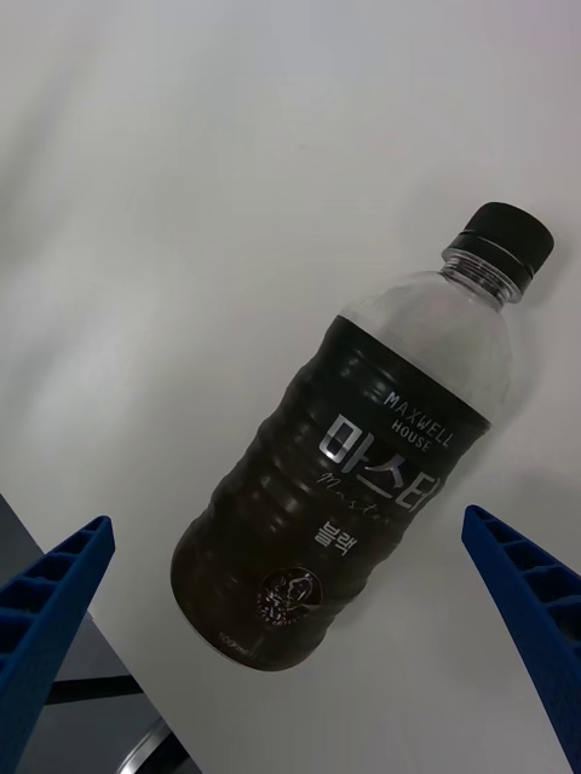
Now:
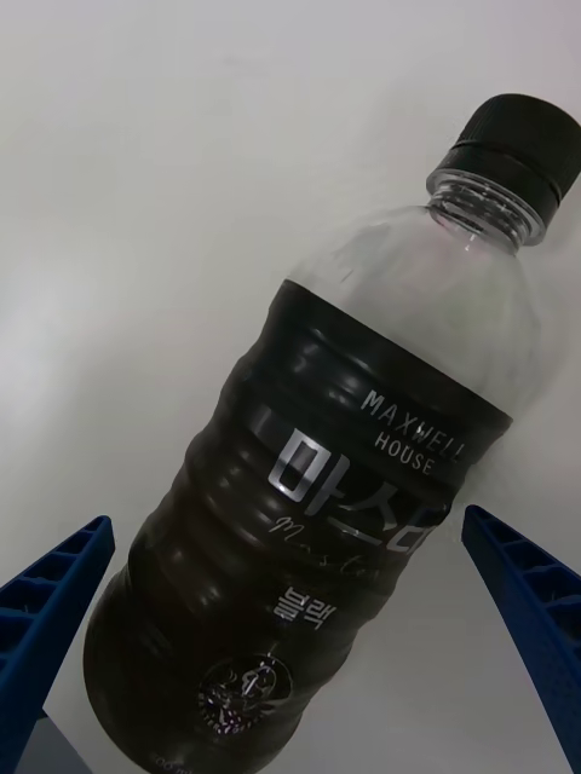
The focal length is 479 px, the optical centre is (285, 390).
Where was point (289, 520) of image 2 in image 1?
[331, 475]
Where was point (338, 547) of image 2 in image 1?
[362, 496]
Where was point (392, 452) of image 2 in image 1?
[403, 434]
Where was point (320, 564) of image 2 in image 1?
[349, 507]
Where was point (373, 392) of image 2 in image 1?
[393, 393]
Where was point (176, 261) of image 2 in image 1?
[248, 292]
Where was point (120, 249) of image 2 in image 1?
[204, 279]
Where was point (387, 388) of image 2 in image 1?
[403, 391]
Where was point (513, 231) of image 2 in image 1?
[499, 294]
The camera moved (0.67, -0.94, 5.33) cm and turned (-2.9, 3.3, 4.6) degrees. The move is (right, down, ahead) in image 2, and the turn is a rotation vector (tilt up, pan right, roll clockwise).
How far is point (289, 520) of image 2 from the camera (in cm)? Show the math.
In image 1: (331, 475)
Lens distortion: small
With the camera's turn undone = (331, 475) rotated by (2.9, -3.3, -4.6) degrees = (309, 447)
Disparity in y = 447 - 520 = -73 px
Pixels from centre = 447 - 390 = 57 px
Depth = (focal length × move down - pixels from centre × move ahead) / disparity = (479 × (-0.94) - 57 × 5.33) / (-73) = (-450.26 - 303.81) / (-73) = -754.07 / (-73) = 10.3 cm
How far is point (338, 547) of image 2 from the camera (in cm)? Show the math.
In image 1: (362, 496)
Lens distortion: small
With the camera's turn undone = (362, 496) rotated by (2.9, -3.3, -4.6) degrees = (340, 465)
Disparity in y = 465 - 547 = -82 px
Pixels from centre = 465 - 390 = 75 px
Depth = (focal length × move down - pixels from centre × move ahead) / disparity = (479 × (-0.94) - 75 × 5.33) / (-82) = (-450.26 - 399.75) / (-82) = -850.01 / (-82) = 10.4 cm
